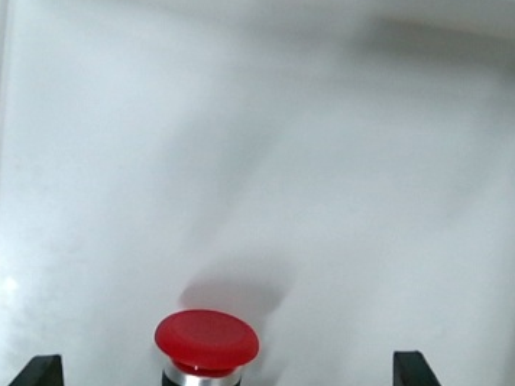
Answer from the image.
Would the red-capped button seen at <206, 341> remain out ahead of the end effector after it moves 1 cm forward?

Yes

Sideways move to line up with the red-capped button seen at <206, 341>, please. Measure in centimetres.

Measured left/right from the fingertips, the red-capped button seen at <206, 341> sits 1.0 cm left.

